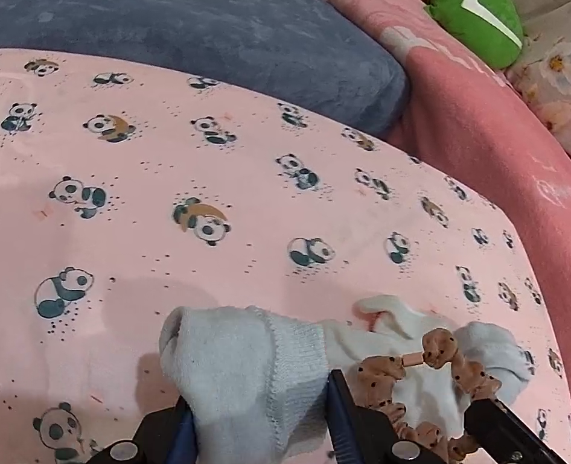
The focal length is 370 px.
Depth reading at the spot at [517, 222]? Approximately 49.1 centimeters
Pick the farther one: the spot at [437, 355] or the spot at [527, 166]. The spot at [527, 166]
The spot at [74, 169] — depth? Approximately 20.0 centimeters
Give me the range from the camera to the spot at [504, 140]. Approximately 51.5 centimeters
How much distance separates the camera from the spot at [12, 69]? Approximately 23.5 centimeters
From this vantage point, how far off is the spot at [227, 458]? Approximately 9.4 centimeters
What's the 3D distance the spot at [437, 355] to the spot at [12, 69]? Approximately 37.7 centimeters
